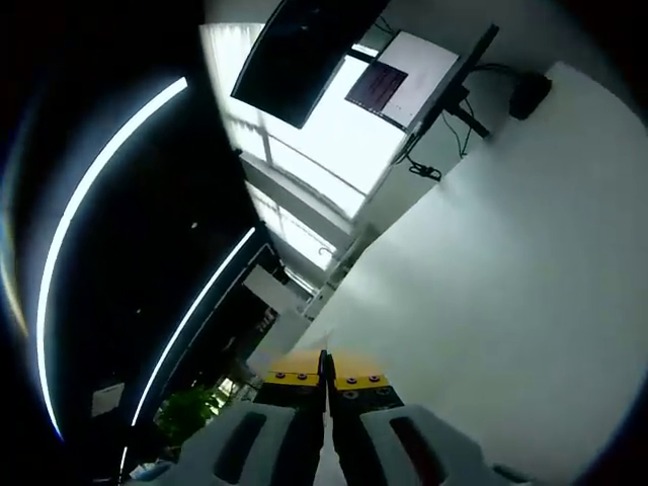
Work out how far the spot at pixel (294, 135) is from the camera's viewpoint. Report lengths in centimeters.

155.7 cm

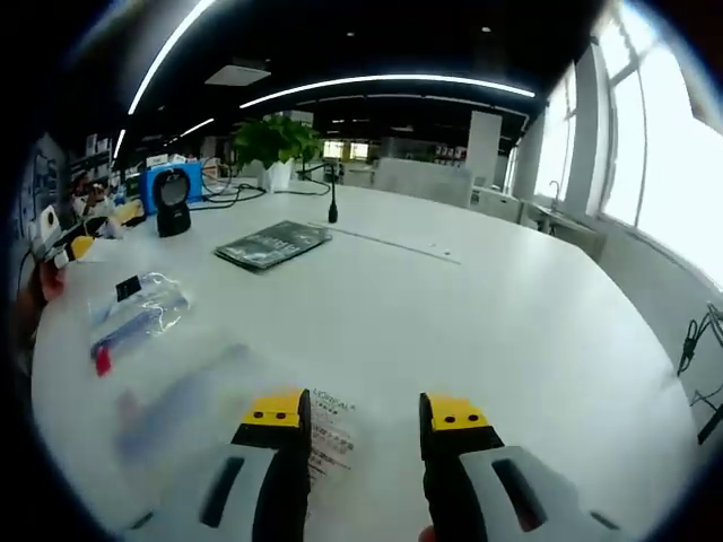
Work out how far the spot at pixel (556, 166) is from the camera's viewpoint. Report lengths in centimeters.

210.5 cm

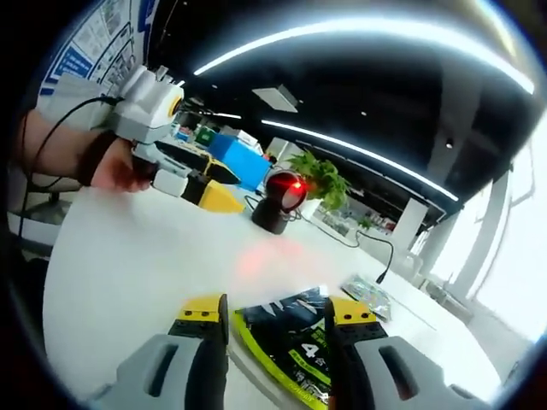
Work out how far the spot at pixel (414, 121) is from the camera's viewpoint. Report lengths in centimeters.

205.4 cm

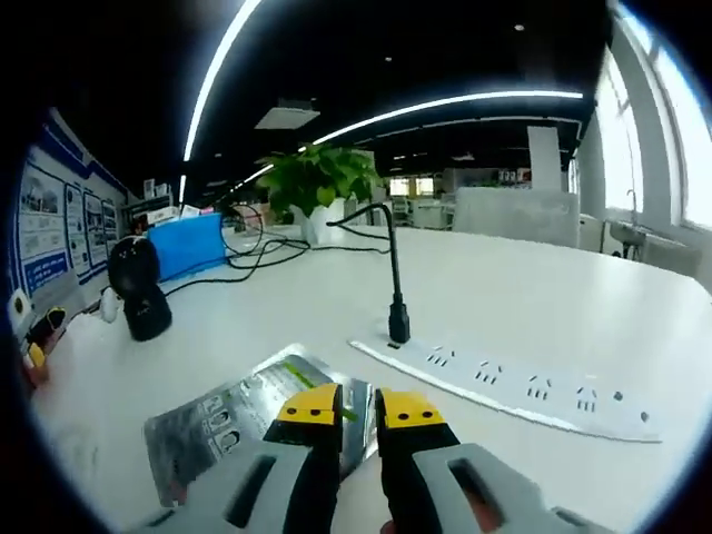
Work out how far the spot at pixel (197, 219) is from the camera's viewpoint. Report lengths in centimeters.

49.7 cm

